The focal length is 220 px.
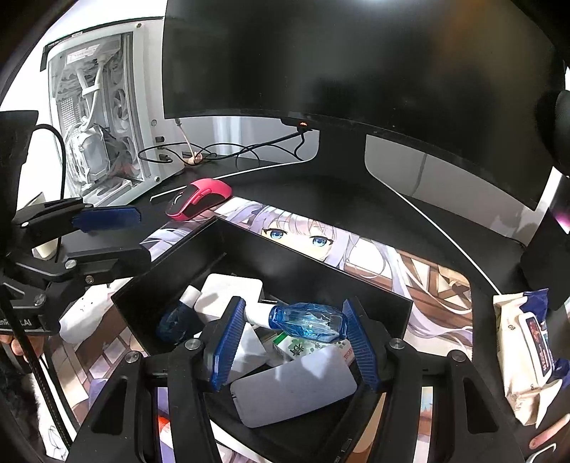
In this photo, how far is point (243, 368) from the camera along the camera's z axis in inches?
5.30

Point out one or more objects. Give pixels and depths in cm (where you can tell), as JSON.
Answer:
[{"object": "wipes pack", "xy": [527, 356]}, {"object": "grey pouch", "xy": [296, 390], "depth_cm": 12.2}, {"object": "white charger block", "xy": [228, 296]}, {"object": "green-and-white carton", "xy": [298, 351], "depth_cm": 14.5}, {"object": "black open box", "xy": [314, 265], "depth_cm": 15.1}, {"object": "white PC case", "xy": [96, 121]}]

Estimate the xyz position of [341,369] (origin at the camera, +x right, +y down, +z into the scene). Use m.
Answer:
(0.031, 0.080, 0.126)

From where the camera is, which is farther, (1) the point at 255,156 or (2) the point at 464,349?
(1) the point at 255,156

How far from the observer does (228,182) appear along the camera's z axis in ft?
1.259

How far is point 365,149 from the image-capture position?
0.352 metres

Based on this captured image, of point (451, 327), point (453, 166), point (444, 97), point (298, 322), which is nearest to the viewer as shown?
point (298, 322)

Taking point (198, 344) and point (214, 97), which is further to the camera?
point (214, 97)

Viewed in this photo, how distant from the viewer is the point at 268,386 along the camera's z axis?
4.96 inches

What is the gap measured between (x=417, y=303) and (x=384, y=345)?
159mm

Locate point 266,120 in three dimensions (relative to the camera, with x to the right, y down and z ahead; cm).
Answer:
(-7.0, -31.0, 46.4)

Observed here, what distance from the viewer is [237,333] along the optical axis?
0.324 ft

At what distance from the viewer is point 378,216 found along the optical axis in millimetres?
320

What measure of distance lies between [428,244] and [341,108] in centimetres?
21.5

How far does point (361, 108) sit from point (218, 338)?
23.6cm

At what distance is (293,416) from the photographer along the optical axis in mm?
113

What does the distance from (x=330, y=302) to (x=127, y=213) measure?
0.173 meters

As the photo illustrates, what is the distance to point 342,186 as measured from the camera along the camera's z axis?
38.9 cm
